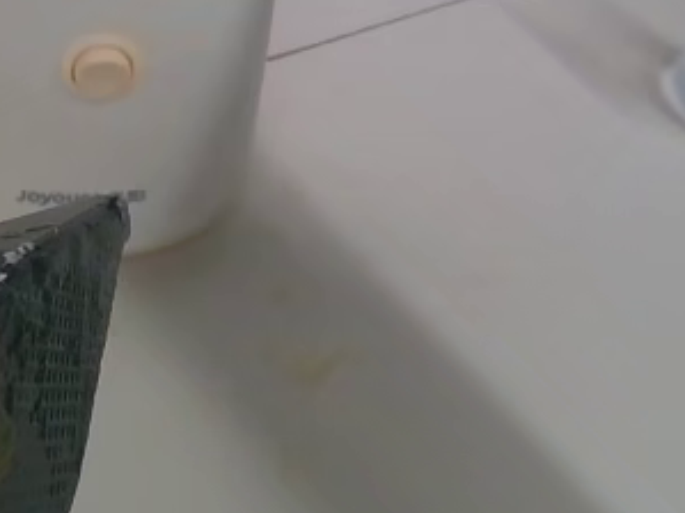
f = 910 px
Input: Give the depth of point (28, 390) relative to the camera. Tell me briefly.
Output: Estimated at 7 centimetres.
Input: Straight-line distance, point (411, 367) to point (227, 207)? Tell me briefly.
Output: approx 9 centimetres
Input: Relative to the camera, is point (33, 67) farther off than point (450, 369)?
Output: no
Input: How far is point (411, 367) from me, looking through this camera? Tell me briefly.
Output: I'd estimate 30 centimetres.
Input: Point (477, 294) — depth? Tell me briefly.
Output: Its depth is about 33 centimetres.
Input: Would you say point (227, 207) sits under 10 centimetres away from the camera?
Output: no
